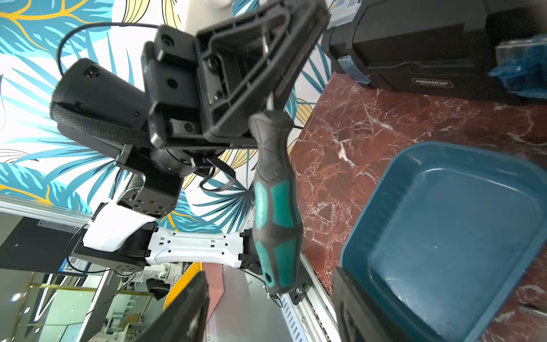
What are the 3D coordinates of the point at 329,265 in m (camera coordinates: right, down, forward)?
(0.131, 0.196, 0.417)

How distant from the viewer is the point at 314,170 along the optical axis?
0.558 meters

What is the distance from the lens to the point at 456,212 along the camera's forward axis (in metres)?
0.272

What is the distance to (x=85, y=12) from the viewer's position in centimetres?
44.8

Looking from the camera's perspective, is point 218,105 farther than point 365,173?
No

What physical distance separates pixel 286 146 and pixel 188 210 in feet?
2.315

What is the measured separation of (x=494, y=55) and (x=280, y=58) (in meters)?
0.253

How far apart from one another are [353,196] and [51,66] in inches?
30.25

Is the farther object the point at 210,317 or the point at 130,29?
the point at 210,317

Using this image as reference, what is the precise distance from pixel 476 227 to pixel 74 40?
846 mm

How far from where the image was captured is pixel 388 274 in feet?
1.035

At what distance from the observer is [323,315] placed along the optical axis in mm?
389

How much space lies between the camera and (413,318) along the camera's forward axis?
27.1 cm

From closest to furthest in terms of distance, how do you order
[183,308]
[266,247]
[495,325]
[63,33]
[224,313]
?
[183,308], [266,247], [495,325], [63,33], [224,313]

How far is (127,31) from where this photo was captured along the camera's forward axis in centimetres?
48.4

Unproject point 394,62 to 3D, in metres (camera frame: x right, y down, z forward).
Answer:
(0.204, -0.160, 0.311)

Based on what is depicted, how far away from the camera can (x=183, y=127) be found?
0.120m

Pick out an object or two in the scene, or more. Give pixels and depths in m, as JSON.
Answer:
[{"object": "handle", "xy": [275, 207], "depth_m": 0.102}]
